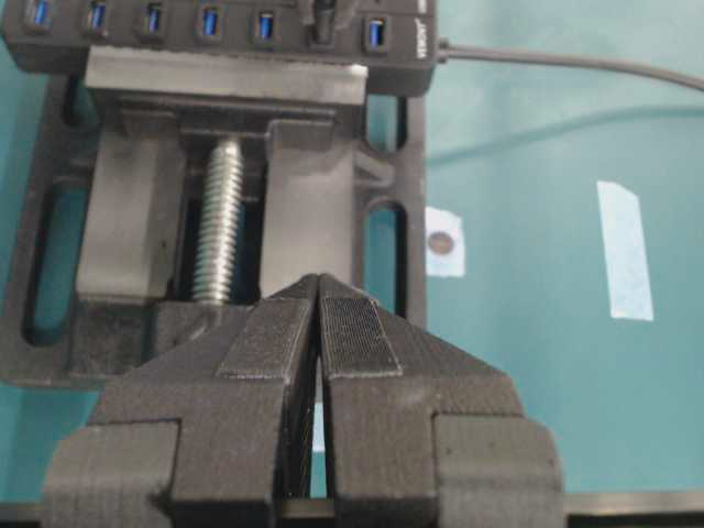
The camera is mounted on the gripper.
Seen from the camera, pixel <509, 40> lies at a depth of 32.7 cm.
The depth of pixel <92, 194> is 25.5 cm.
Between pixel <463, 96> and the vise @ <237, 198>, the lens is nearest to the vise @ <237, 198>.
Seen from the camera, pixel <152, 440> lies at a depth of 7.8 cm.
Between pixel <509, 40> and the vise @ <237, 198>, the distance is 16.2 cm.
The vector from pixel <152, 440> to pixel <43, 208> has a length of 21.9 cm.
